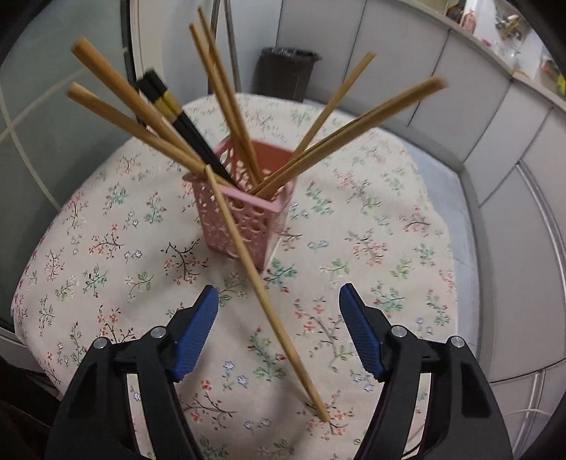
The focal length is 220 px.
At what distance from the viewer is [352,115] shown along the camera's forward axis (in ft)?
3.35

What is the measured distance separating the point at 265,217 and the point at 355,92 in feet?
3.70

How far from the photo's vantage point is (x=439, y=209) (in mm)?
726

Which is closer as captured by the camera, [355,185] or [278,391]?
[278,391]

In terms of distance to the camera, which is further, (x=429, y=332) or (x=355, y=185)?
(x=355, y=185)

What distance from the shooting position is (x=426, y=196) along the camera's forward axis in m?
0.34

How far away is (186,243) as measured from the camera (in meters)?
0.23

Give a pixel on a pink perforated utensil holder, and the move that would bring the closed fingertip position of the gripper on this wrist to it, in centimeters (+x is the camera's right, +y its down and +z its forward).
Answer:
[244, 216], offset (-2.7, -4.9, 2.9)

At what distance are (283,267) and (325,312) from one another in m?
0.07

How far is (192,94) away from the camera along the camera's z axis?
1.934 feet

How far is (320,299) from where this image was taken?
214 mm

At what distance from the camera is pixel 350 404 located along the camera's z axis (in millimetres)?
156

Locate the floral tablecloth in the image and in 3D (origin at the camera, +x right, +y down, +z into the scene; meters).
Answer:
(106,248), at (-0.214, 0.018, 0.208)

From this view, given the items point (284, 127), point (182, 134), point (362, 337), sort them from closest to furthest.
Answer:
point (362, 337), point (182, 134), point (284, 127)

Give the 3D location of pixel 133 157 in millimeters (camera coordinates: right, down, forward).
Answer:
(-247, -129, 294)

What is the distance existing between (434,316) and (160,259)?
33.5 centimetres

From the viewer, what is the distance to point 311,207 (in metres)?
0.28

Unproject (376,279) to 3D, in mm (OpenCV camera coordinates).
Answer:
(113, 53, 233)

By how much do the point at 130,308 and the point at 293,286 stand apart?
0.17 meters
